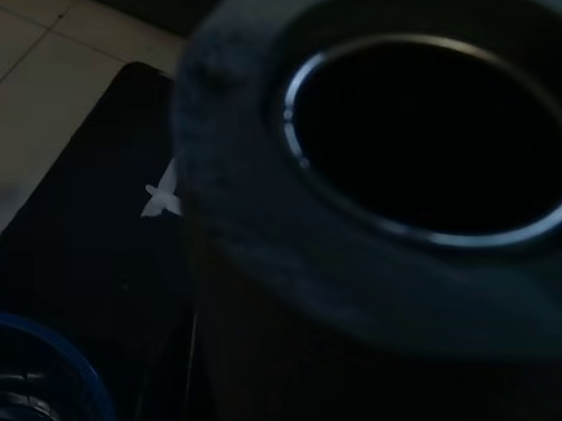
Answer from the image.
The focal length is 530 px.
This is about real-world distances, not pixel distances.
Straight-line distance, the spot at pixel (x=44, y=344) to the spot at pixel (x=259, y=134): 50 centimetres.
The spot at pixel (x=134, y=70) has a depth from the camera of 105 centimetres.
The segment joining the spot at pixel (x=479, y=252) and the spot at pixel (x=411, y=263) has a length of 1 centimetre.
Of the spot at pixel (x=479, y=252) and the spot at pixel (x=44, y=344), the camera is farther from the spot at pixel (x=44, y=344).
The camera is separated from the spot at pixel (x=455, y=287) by 7 centimetres.
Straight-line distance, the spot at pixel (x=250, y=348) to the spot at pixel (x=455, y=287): 3 centimetres.
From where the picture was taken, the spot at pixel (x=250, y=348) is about 7 centimetres away.
